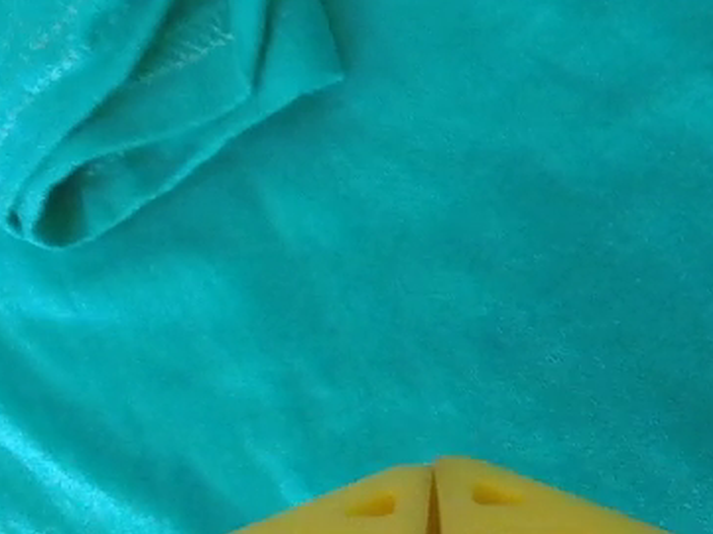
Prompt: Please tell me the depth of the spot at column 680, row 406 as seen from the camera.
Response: I'd estimate 0.107 meters.

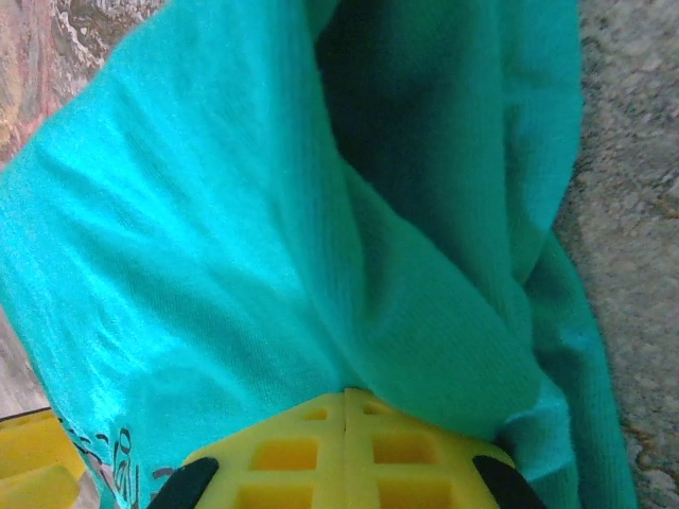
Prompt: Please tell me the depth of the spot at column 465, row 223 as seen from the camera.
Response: I'd estimate 0.069 meters.

